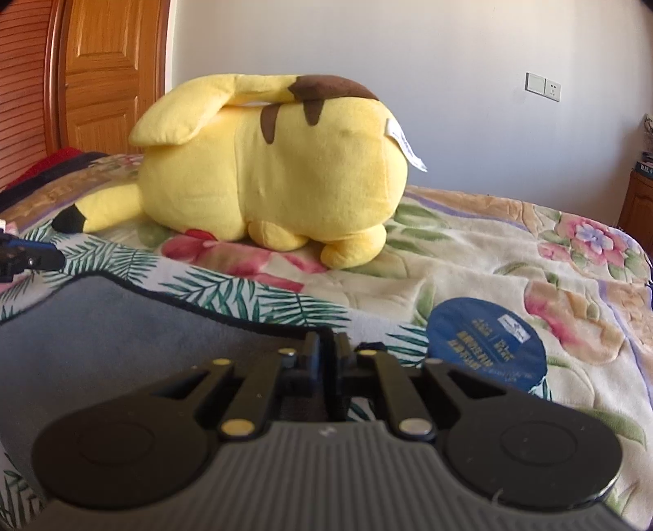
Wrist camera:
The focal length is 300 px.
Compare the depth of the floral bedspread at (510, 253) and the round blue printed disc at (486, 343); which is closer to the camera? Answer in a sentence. When the floral bedspread at (510, 253) and the round blue printed disc at (486, 343) are compared by distance to the camera, the closer is the round blue printed disc.
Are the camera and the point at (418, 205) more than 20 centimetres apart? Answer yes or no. Yes.
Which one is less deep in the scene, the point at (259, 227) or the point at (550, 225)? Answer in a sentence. Between the point at (259, 227) and the point at (550, 225), the lens is nearest to the point at (259, 227).
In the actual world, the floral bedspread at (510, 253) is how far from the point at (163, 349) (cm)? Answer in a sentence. distance from the floral bedspread at (510, 253) to the point at (163, 349) is roughly 44.3 centimetres
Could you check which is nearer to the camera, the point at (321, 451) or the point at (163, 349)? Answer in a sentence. When the point at (321, 451) and the point at (163, 349) are compared by distance to the camera, the closer is the point at (321, 451).
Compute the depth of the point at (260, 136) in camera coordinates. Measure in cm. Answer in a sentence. The point at (260, 136) appears at a camera distance of 32.3 centimetres.
